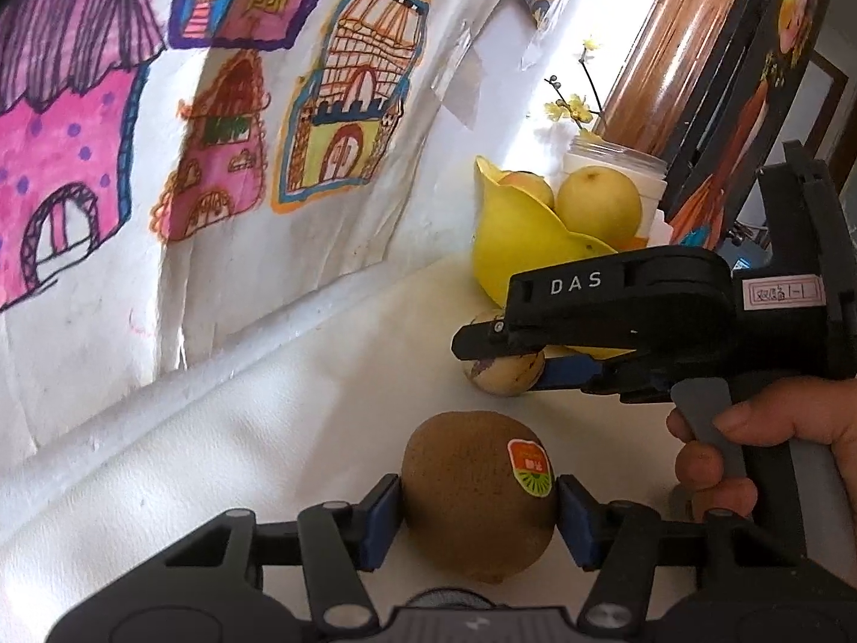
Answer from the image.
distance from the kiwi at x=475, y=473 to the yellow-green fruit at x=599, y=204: 19.1cm
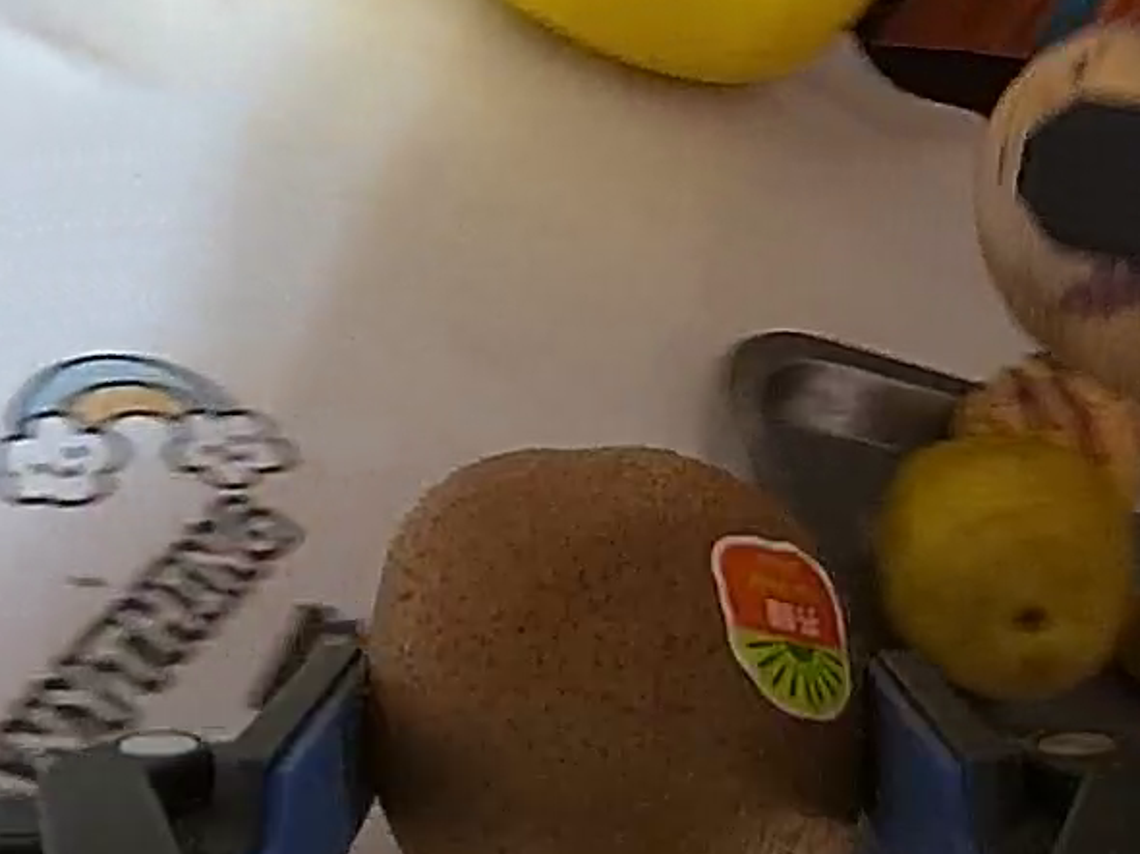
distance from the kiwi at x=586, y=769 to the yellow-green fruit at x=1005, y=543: 17.3cm
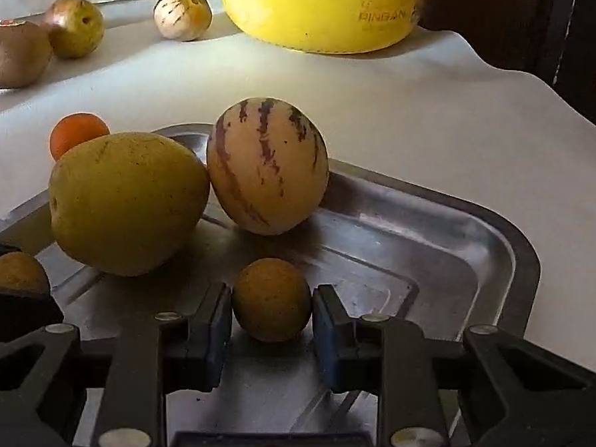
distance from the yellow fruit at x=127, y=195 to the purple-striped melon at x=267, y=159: 5.4cm
